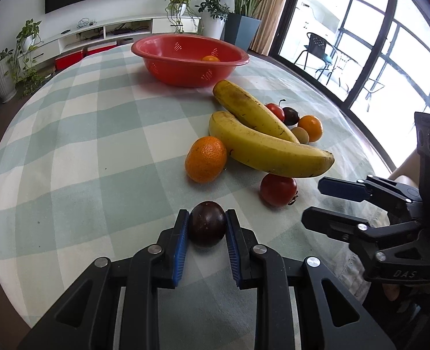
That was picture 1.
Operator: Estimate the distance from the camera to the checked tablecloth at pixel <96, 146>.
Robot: Somewhere near 16.6 centimeters.
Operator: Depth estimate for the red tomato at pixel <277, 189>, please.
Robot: That's 15.8 centimeters.
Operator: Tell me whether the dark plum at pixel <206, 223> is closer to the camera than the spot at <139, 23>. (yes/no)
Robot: Yes
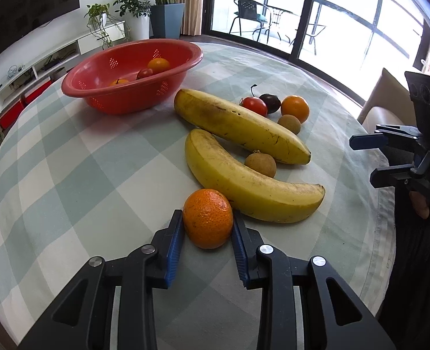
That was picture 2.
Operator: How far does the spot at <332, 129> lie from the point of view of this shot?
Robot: About 24.1 centimeters.
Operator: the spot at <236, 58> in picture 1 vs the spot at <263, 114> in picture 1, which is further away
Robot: Farther: the spot at <236, 58> in picture 1
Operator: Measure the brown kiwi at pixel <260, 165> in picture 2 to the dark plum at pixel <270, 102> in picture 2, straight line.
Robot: Roughly 11.4 centimeters in a straight line.
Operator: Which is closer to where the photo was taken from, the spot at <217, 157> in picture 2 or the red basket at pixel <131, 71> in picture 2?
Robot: The nearer one is the spot at <217, 157> in picture 2.
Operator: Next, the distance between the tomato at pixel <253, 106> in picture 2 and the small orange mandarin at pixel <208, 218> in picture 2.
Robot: Looks like 15.5 centimeters.
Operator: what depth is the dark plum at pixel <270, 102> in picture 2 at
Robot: It's about 21.8 centimeters away.
